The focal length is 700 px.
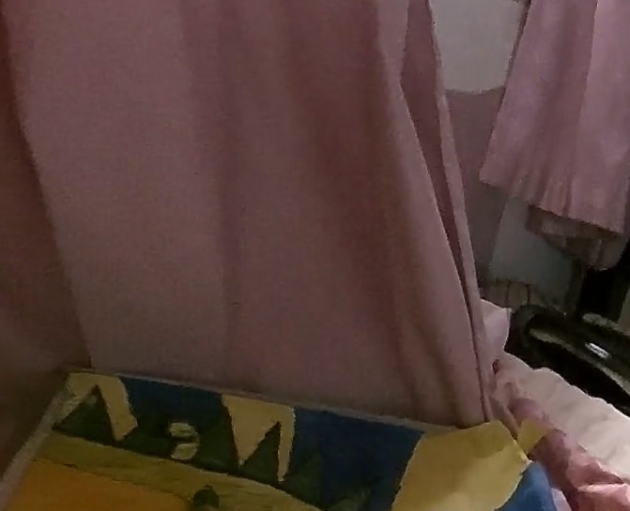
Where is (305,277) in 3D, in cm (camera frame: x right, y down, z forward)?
(-0.7, 1.6, 50.5)

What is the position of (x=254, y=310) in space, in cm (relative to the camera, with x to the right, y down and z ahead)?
(-4.4, 4.1, 50.9)

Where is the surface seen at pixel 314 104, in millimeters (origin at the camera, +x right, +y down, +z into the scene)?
(1, -101, 458)

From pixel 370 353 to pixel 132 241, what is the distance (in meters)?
0.20

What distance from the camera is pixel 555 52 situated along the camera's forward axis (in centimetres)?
75.1

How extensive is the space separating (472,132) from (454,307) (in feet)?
1.08

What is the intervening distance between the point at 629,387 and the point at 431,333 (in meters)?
0.25

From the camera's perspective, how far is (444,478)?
49.6 centimetres

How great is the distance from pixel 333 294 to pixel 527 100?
1.318ft

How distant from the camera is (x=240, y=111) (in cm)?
46.2

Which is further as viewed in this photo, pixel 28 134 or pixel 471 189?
pixel 471 189

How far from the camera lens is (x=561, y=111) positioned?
754mm

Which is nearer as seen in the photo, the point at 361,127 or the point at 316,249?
the point at 361,127

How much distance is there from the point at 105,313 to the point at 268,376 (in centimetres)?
13.5

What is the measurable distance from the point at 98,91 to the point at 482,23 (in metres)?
0.48

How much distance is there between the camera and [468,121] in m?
0.75

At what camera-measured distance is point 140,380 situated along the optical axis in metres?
0.50

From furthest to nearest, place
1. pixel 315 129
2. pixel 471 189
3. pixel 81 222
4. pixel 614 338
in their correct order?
pixel 471 189, pixel 614 338, pixel 315 129, pixel 81 222

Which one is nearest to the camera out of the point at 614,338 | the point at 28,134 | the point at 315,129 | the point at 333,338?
the point at 28,134

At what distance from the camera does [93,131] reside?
40.0 centimetres

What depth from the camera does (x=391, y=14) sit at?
0.41 metres

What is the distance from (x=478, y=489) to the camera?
0.49m
